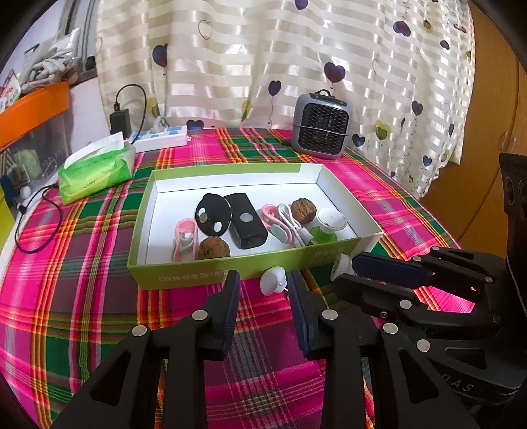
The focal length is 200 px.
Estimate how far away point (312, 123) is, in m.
0.358
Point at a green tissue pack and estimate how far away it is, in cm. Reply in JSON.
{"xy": [96, 170], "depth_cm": 22.3}
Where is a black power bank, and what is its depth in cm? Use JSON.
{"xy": [245, 219], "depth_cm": 19.5}
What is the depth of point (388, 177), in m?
0.407
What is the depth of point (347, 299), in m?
0.114
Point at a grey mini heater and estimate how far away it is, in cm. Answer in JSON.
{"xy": [321, 125], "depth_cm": 35.8}
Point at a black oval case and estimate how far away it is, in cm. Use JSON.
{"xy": [212, 214], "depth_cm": 19.8}
